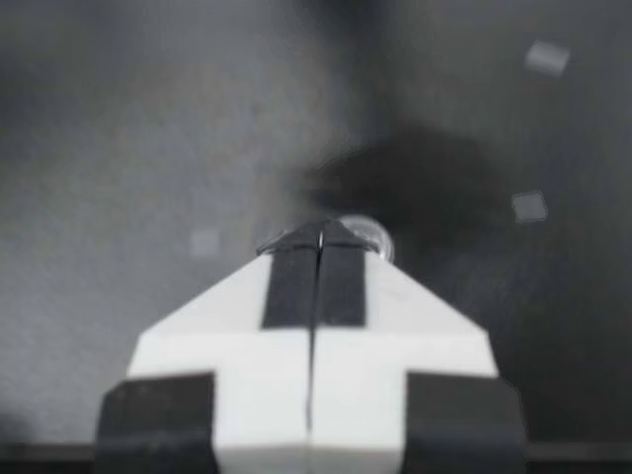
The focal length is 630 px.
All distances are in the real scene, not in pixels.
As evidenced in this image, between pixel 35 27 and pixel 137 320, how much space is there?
333mm

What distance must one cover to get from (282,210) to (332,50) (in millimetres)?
157

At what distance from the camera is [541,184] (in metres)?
0.426

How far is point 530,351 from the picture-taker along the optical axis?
0.370 metres

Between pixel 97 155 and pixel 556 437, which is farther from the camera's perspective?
pixel 97 155

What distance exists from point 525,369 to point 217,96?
0.311 metres

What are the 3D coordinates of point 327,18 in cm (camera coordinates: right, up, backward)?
(1.2, 19.4, -53.3)

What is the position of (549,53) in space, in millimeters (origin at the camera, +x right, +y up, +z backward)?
(182, 148, -483)

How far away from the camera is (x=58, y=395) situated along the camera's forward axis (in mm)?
395

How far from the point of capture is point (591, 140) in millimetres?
439

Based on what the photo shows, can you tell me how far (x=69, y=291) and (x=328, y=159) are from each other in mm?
204

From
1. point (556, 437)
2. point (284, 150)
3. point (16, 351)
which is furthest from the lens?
point (284, 150)

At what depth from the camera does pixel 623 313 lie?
1.228ft

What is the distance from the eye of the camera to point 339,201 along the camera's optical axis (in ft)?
1.443

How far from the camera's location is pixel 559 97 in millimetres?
461

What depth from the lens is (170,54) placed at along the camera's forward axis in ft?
1.764

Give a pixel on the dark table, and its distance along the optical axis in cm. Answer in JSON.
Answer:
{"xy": [118, 118], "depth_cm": 50.8}
